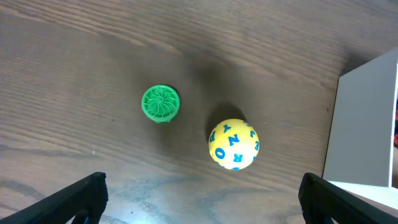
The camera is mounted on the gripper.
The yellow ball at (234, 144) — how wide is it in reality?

6.3 centimetres

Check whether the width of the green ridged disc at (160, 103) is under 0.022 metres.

No.

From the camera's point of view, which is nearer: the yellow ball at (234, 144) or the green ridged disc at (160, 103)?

The yellow ball is in front.

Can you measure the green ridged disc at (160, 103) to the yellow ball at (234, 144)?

They're about 11.3 centimetres apart.

